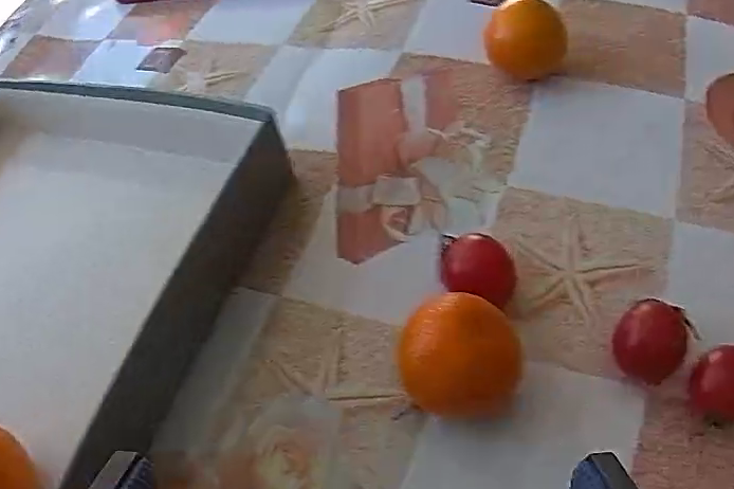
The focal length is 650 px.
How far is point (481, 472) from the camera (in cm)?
18.0
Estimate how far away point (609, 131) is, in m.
0.24
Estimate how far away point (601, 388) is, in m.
0.19
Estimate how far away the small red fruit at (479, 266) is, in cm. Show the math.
Real size ~ 2.5 cm
Opposite edges: (439, 253), (517, 280)
Apparent size = sqrt((517 - 439)**2 + (280 - 253)**2) = 83 px
Depth = focal length * real size / apparent size = 650 * 2.5 / 83 = 19.6 cm
